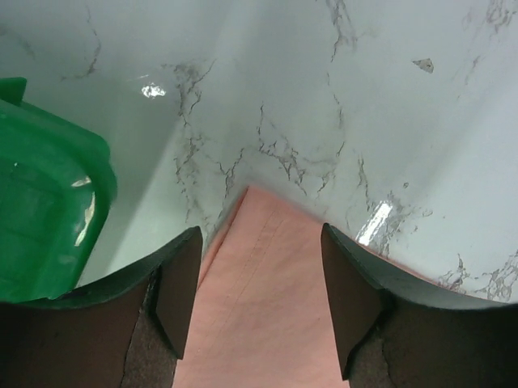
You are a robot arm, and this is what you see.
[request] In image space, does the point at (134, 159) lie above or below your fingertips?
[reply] above
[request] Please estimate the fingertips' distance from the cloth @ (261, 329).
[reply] 82 millimeters
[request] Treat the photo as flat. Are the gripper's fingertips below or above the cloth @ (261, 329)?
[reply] above
